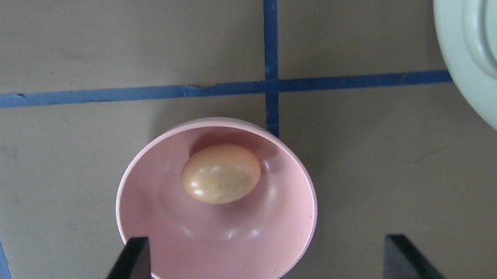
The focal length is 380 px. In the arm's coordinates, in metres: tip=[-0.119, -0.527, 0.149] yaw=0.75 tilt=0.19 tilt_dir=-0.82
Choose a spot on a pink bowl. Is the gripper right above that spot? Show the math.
Pink bowl: at (212, 250)
Spot straight below the gripper: (252, 141)
Gap right in the picture ≈ -0.029 m
Gap up in the picture ≈ -0.090 m
Picture right, in the arm's axes = (cos(yaw), sin(yaw)) = (cos(0.75), sin(0.75)) = (0.732, 0.682)
Picture up, in the arm's axes = (-sin(yaw), cos(yaw)) = (-0.682, 0.732)
Move = gap right × picture right + gap up × picture up = -0.029 × (0.732, 0.682) + (-0.090) × (-0.682, 0.732) = (0.040, -0.086) m
Target = tip + move = (-0.119, -0.527) + (0.040, -0.086) = (-0.079, -0.613) m
Distance to move = √(0.040² + (-0.086)²) = 0.095 m
Lined up (within 0.02 m)? 0.095 ≥ 0.02, so no
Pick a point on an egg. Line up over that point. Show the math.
Egg: at (220, 174)
Spot straight below the gripper: (252, 141)
Gap right in the picture ≈ -0.022 m
Gap up in the picture ≈ -0.021 m
Picture right, in the arm's axes = (cos(yaw), sin(yaw)) = (cos(0.75), sin(0.75)) = (0.732, 0.682)
Picture up, in the arm's axes = (-sin(yaw), cos(yaw)) = (-0.682, 0.732)
Move = gap right × picture right + gap up × picture up = -0.022 × (0.732, 0.682) + (-0.021) × (-0.682, 0.732) = (-0.002, -0.030) m
Target = tip + move = (-0.119, -0.527) + (-0.002, -0.030) = (-0.121, -0.557) m
Distance to move = √((-0.002)² + (-0.030)²) = 0.030 m
Lined up to begin with (within 0.02 m)? 0.030 ≥ 0.02, so no
